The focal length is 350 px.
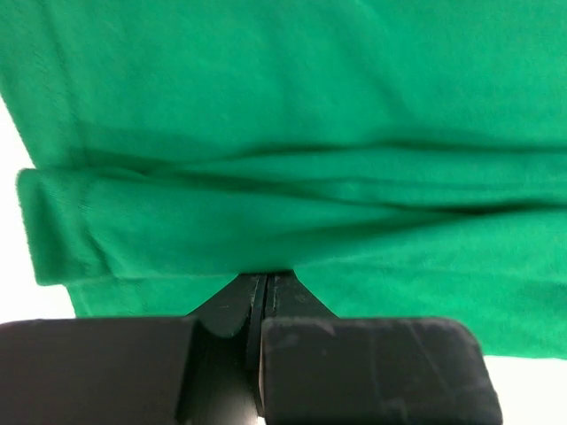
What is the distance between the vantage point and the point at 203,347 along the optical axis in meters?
0.041

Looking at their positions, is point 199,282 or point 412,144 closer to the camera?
point 412,144

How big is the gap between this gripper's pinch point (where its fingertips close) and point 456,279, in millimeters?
82

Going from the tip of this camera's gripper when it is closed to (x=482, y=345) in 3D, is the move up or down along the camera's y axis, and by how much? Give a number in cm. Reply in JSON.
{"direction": "down", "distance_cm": 4.9}

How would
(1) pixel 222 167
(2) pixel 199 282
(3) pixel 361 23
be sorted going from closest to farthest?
1. (3) pixel 361 23
2. (1) pixel 222 167
3. (2) pixel 199 282

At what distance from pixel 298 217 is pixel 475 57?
75 millimetres

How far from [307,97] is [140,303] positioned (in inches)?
4.20

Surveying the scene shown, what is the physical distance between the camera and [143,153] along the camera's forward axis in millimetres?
118

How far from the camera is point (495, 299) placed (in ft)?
0.524

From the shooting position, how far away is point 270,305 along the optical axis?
0.087m

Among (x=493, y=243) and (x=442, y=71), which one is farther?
(x=493, y=243)

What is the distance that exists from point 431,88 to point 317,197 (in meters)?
0.051

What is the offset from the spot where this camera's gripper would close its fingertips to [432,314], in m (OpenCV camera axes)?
(0.074, 0.029, 0.011)

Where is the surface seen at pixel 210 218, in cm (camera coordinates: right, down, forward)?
(-2.6, 0.0, 12.1)

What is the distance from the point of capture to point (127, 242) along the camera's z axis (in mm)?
119

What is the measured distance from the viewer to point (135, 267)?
0.401ft

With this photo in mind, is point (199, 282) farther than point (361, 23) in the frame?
Yes

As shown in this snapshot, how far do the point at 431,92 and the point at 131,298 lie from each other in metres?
0.137

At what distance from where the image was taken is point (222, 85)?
10.7cm

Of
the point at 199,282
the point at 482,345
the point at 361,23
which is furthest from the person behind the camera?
the point at 482,345

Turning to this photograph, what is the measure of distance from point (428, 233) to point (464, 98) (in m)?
0.048

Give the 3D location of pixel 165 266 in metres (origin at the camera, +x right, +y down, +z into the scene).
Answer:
(-0.043, 0.017, 0.122)

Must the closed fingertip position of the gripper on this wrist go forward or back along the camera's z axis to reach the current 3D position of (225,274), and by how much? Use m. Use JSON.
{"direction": "back", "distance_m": 0.026}

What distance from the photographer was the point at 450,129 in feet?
0.382

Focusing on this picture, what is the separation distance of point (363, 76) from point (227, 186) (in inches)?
2.26

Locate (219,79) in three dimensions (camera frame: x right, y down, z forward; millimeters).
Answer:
(-21, -43, 106)

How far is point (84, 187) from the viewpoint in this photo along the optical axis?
0.371 ft
